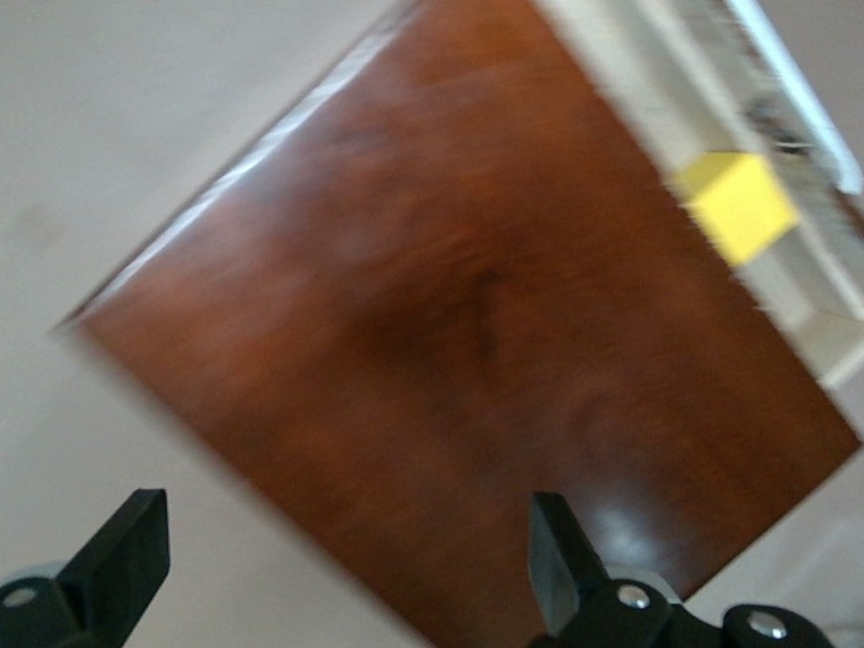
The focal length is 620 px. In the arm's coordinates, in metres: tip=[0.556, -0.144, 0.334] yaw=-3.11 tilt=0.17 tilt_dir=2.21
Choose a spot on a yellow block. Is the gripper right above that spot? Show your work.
Yellow block: at (734, 204)
Going straight down, the gripper lands at: (339, 342)
Error right in the picture ≈ 0.229 m
Error up in the picture ≈ 0.054 m
Picture right, in the arm's axes = (cos(yaw), sin(yaw)) = (cos(-3.11), sin(-3.11)) = (-1.000, -0.032)
Picture up, in the arm's axes = (-sin(yaw), cos(yaw)) = (0.032, -1.000)
Move = error right × picture right + error up × picture up = 0.229 × (-1.000, -0.032) + 0.054 × (0.032, -1.000) = (-0.227, -0.061) m
Goal = tip + move = (0.556, -0.144) + (-0.227, -0.061) = (0.329, -0.205) m
Distance to move = √((-0.227)² + (-0.061)²) = 0.235 m
Lined up (within 0.02 m)? 0.235 ≥ 0.02, so no
